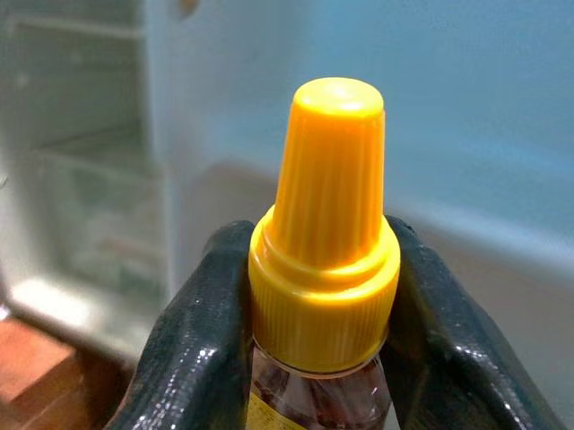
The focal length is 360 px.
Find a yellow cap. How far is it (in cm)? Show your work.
Position in the image: (326, 255)
Opposite edges: (324, 78), (324, 372)
Size in the image = 372 - 78 = 294 px
True size ≈ 5.3 cm
Distance = focal length · true size / size in the image = 360 · 5.3 / 294 = 6.5 cm
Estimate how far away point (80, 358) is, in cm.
56.0
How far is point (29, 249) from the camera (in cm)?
56.6
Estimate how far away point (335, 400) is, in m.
0.073
